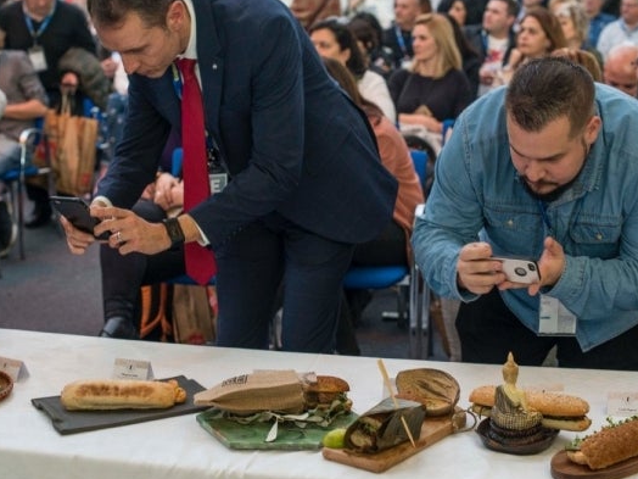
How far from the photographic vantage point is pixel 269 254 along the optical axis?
2.59 m

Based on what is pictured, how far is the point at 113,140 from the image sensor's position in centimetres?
623

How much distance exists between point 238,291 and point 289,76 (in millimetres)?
575

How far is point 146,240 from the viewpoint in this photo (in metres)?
2.19

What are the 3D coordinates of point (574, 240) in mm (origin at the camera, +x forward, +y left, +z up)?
(2256, -524, -2)

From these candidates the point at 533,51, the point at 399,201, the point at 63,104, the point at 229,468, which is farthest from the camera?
the point at 63,104

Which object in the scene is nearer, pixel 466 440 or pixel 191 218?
pixel 466 440

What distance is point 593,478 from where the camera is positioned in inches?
63.5

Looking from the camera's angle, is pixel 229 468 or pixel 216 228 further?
pixel 216 228

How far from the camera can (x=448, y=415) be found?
1839mm

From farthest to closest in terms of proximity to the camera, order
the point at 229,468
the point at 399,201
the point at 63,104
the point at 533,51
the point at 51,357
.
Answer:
1. the point at 63,104
2. the point at 533,51
3. the point at 399,201
4. the point at 51,357
5. the point at 229,468

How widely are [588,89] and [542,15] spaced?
3.22 metres

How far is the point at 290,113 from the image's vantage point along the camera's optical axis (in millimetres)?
2286

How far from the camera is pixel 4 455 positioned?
178 centimetres

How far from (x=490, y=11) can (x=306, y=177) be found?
505 centimetres

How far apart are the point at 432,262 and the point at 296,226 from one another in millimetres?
409

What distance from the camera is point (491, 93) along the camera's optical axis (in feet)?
7.70

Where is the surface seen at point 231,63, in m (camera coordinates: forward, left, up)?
(2.27, 0.18, 0.36)

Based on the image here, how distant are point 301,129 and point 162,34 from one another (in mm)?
356

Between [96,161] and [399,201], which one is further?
[96,161]

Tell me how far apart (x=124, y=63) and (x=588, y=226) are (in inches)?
38.8

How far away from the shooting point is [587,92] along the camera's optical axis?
2.00 metres

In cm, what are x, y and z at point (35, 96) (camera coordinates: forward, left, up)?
(574, 147, 74)
